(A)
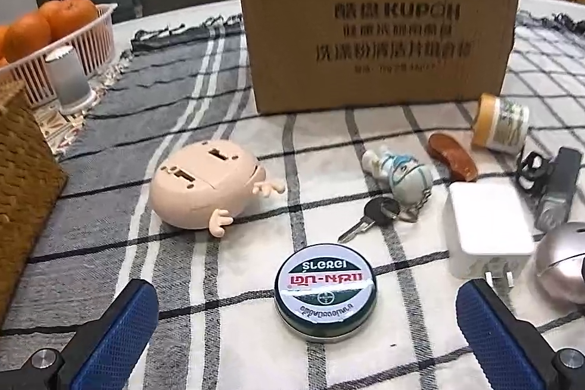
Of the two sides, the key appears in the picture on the right.
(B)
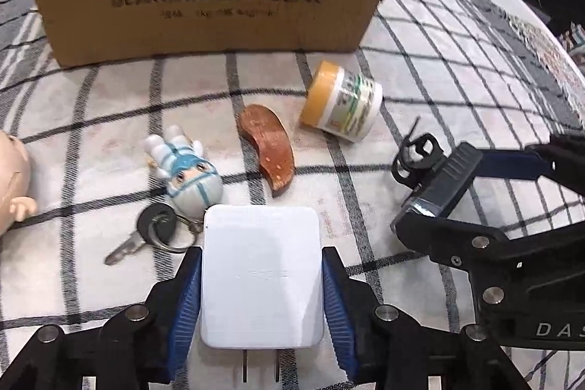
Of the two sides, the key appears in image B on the left.
